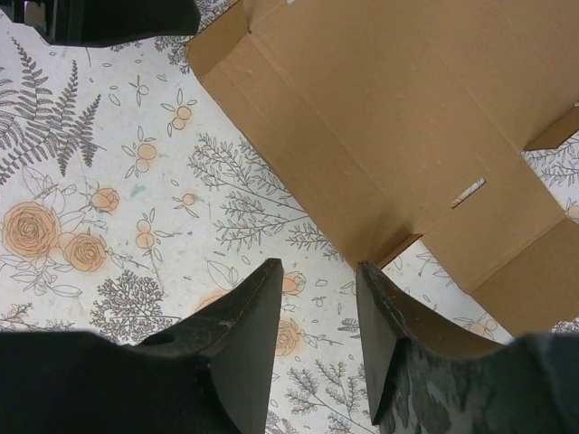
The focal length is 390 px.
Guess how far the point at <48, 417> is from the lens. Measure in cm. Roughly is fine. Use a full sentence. Looking through the camera, the point at <48, 417> is about 3 cm away.
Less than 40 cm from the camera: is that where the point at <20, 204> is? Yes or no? Yes
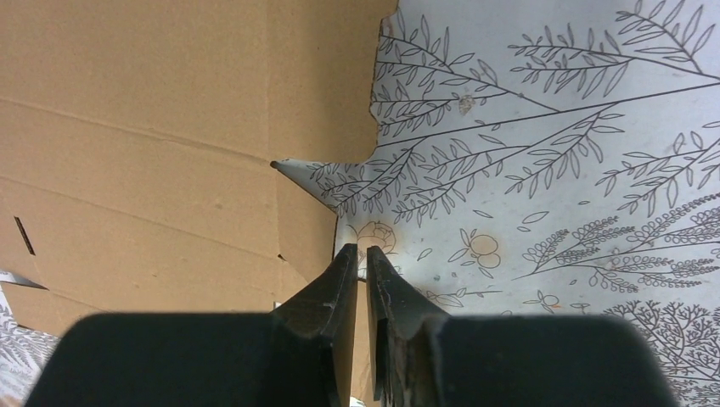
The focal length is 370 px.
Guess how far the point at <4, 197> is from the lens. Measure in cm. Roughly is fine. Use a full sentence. Looking through the camera, the point at <4, 197> is about 22 cm away.
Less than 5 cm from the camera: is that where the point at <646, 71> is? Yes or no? No
